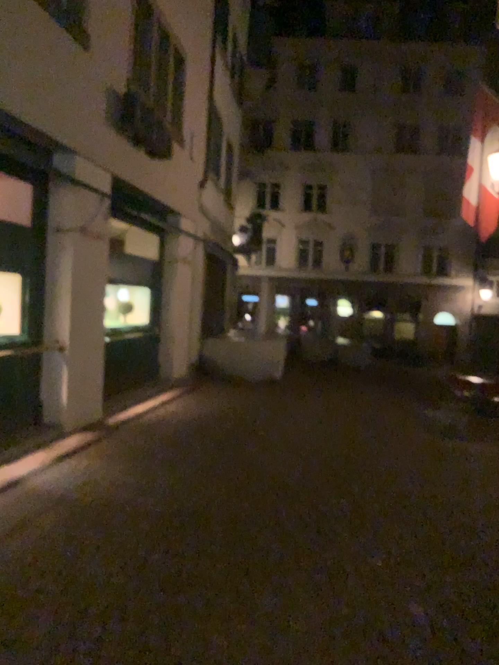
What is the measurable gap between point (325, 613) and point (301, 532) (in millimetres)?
1039

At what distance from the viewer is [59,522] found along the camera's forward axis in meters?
3.91

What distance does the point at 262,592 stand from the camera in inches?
125

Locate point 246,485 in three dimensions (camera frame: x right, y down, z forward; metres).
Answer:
(-0.01, 1.42, 4.97)

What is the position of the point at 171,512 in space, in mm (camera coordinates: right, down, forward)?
(-586, 1421, 4277)

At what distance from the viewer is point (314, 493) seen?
15.9 feet

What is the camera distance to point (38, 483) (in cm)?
459

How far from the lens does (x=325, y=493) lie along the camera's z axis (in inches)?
192

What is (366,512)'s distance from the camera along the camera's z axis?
456 cm

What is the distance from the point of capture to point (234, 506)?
447 cm

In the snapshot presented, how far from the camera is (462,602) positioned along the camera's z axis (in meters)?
3.25

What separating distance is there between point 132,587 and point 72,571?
392mm

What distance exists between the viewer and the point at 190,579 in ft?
10.7

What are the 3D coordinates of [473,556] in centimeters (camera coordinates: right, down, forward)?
(157, 161, 393)
